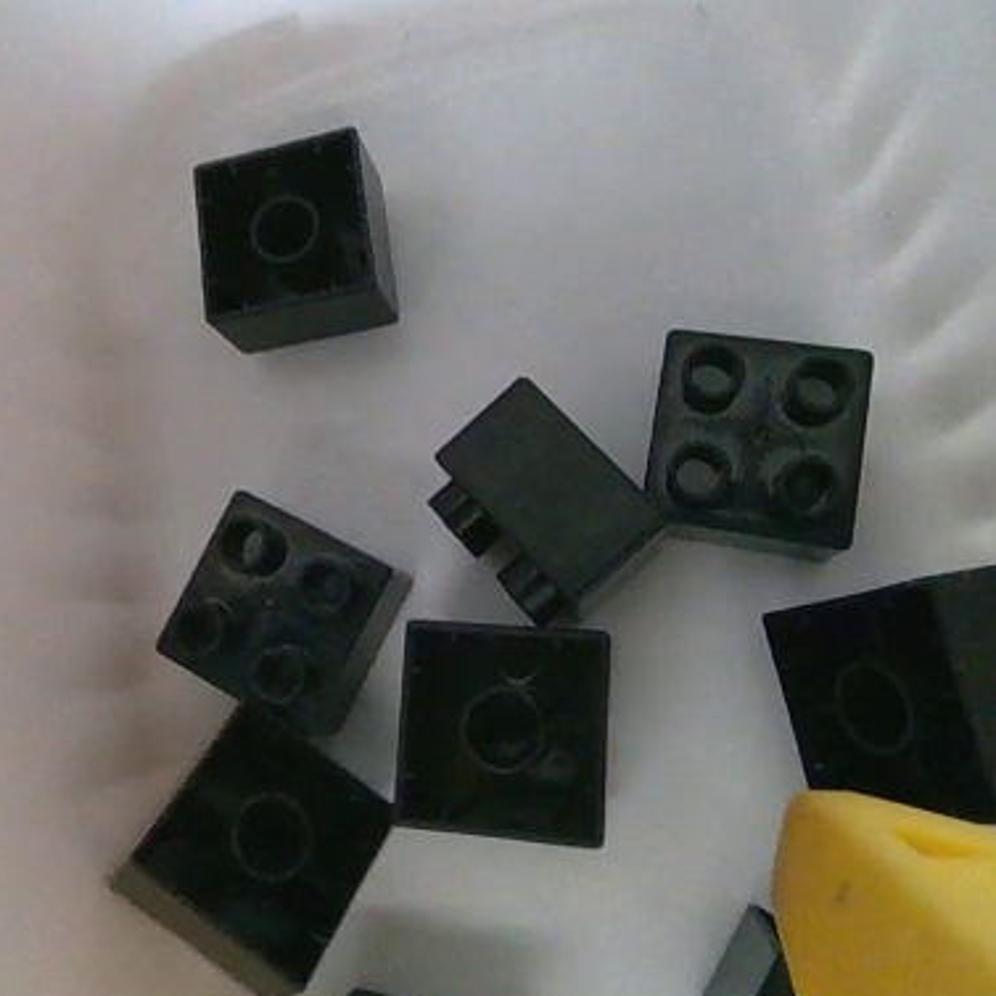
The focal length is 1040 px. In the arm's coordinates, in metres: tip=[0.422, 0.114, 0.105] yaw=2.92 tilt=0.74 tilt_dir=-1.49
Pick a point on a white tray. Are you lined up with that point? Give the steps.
White tray: at (25, 286)
Going straight down, the gripper lands at: (490, 794)
Offset right in the image ≈ -0.077 m
Offset up in the image ≈ 0.086 m
Image right, in the arm's axes = (cos(yaw), sin(yaw)) = (cos(2.92), sin(2.92)) = (-0.976, 0.220)
Image up, in the arm's axes = (-sin(yaw), cos(yaw)) = (-0.220, -0.976)
Move = offset right · image right + offset up · image up = -0.077 · (-0.976, 0.220) + 0.086 · (-0.220, -0.976) = (0.056, -0.101) m
Target = tip + move = (0.422, 0.114) + (0.056, -0.101) = (0.478, 0.013) m
Length of the move = √(0.056² + (-0.101)²) = 0.115 m
Lined up (within 0.02 m)? 0.115 ≥ 0.02, so no
